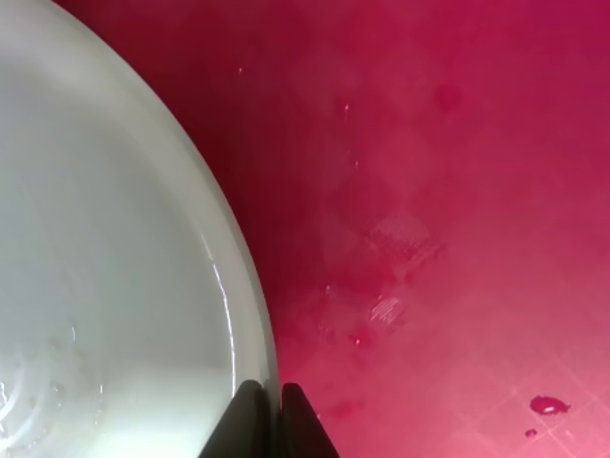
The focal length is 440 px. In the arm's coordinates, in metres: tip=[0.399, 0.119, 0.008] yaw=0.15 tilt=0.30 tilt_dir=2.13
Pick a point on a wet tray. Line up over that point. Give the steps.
Wet tray: at (492, 203)
Going straight down, the gripper lands at: (276, 375)
Error right in the image ≈ 0.047 m
Error up in the image ≈ 0.042 m
Image right, in the arm's axes = (cos(yaw), sin(yaw)) = (cos(0.15), sin(0.15)) = (0.989, 0.149)
Image up, in the arm's axes = (-sin(yaw), cos(yaw)) = (-0.149, 0.989)
Move = error right × image right + error up × image up = 0.047 × (0.989, 0.149) + 0.042 × (-0.149, 0.989) = (0.040, 0.049) m
Target = tip + move = (0.399, 0.119) + (0.040, 0.049) = (0.439, 0.168) m
Distance to move = √(0.040² + 0.049²) = 0.063 m
Lined up before moving (within 0.02 m)? 0.063 ≥ 0.02, so no
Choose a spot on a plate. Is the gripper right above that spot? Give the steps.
Plate: at (17, 244)
Going straight down, the gripper lands at: (276, 375)
Error right in the image ≈ -0.065 m
Error up in the image ≈ 0.031 m
Image right, in the arm's axes = (cos(yaw), sin(yaw)) = (cos(0.15), sin(0.15)) = (0.989, 0.149)
Image up, in the arm's axes = (-sin(yaw), cos(yaw)) = (-0.149, 0.989)
Move = error right × image right + error up × image up = -0.065 × (0.989, 0.149) + 0.031 × (-0.149, 0.989) = (-0.069, 0.021) m
Target = tip + move = (0.399, 0.119) + (-0.069, 0.021) = (0.330, 0.140) m
Distance to move = √((-0.069)² + 0.021²) = 0.072 m
Lined up (within 0.02 m)? 0.072 ≥ 0.02, so no
